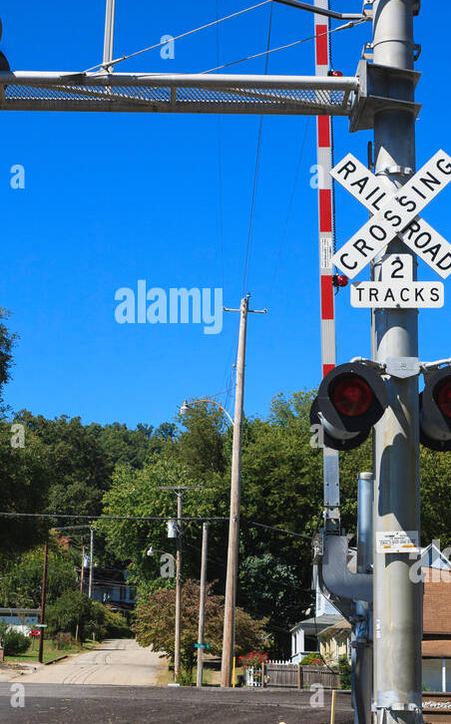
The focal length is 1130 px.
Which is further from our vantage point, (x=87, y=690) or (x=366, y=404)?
(x=87, y=690)

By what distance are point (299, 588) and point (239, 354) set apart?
27099 mm

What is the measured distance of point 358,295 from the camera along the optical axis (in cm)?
885

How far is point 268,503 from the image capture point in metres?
63.3

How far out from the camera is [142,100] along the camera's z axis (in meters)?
8.69

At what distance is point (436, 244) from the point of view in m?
8.75

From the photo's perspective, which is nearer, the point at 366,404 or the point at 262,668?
the point at 366,404

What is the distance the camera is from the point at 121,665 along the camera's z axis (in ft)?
209

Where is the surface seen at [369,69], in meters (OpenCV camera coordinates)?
(1.16, -2.36, 9.12)

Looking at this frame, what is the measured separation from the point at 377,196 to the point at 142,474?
61908mm

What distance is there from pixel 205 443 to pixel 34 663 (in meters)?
17.0

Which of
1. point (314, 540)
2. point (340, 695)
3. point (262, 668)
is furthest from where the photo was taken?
point (262, 668)

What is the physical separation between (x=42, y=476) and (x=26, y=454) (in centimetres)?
115

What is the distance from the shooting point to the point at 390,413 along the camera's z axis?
8955 mm

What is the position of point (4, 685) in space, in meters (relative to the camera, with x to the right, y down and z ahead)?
(-4.51, 6.61, 22.83)

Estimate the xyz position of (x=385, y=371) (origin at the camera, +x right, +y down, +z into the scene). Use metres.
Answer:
(1.26, 0.07, 8.93)

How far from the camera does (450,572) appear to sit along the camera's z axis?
161 feet

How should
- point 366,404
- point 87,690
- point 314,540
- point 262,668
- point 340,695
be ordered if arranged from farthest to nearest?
point 262,668 > point 340,695 > point 87,690 > point 314,540 > point 366,404

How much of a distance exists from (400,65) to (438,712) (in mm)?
13182

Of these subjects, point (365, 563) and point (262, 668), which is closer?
point (365, 563)

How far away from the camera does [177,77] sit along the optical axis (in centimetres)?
855

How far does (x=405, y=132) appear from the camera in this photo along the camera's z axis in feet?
30.8

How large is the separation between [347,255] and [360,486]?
241 centimetres
